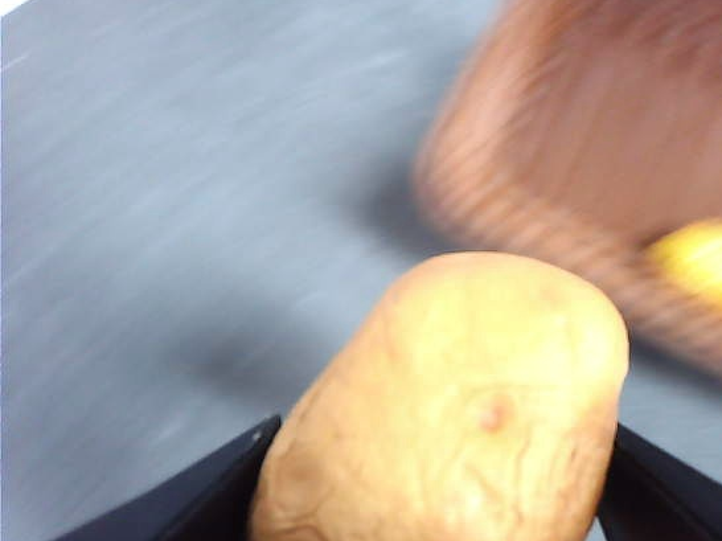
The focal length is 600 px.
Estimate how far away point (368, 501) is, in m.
0.09
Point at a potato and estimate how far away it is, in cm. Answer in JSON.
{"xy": [443, 445], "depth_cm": 8.8}
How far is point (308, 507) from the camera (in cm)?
9.0
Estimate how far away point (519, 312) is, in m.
0.10
